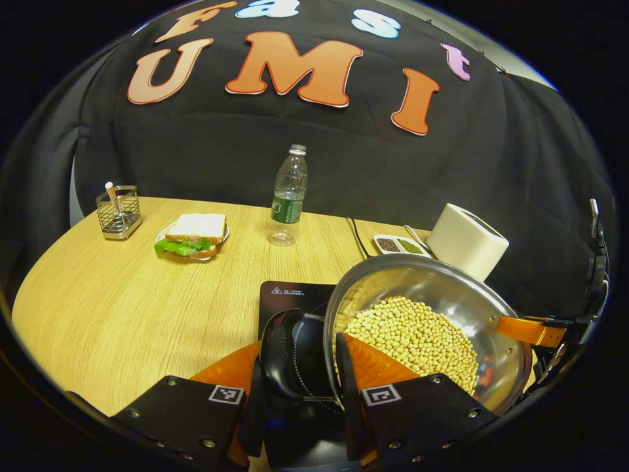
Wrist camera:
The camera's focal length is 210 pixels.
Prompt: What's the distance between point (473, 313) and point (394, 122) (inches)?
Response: approx 23.5 in

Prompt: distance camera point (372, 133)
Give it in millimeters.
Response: 552 mm.

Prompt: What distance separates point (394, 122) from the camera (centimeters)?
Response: Depth: 52.1 cm.

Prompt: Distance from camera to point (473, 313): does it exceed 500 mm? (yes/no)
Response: No

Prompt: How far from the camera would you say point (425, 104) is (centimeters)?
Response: About 46.2 cm.

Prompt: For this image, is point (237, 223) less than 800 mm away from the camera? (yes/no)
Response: Yes

